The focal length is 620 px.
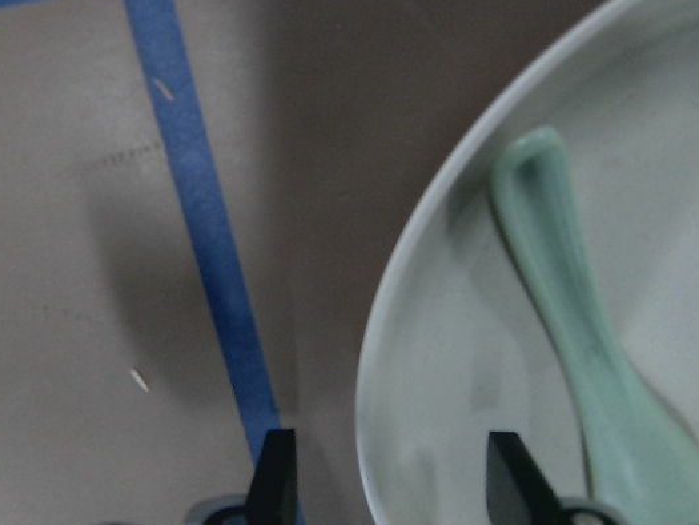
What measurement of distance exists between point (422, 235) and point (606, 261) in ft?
0.17

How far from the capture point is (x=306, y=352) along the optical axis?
0.551 ft

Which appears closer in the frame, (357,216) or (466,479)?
(357,216)

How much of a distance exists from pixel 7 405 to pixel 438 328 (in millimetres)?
116

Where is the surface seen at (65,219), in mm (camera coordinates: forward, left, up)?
(144, 67, 10)

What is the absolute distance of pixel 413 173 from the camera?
0.504ft

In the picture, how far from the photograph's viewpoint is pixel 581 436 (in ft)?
0.58

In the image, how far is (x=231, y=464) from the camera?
0.18m

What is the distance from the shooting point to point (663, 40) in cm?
13.8

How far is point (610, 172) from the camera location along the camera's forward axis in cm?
15.0

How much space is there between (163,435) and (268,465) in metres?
0.05

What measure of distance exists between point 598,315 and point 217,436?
10.8cm

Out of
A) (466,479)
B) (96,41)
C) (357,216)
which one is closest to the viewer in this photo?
(96,41)

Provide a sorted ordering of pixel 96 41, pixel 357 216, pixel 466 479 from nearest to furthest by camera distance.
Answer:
pixel 96 41 < pixel 357 216 < pixel 466 479

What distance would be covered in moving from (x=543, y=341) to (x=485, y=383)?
1.9 cm

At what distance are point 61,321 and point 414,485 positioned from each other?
104mm

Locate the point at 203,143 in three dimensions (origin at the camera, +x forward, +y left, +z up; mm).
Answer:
(143, 34, 28)

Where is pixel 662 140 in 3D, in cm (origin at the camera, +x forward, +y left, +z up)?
(15.0, -7.5, 2.9)

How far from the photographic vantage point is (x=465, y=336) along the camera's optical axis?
0.16 m

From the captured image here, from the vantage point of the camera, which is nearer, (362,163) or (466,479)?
(362,163)

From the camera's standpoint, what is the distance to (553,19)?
0.14 m

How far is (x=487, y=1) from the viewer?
142 millimetres

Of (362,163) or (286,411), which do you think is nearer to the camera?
(362,163)
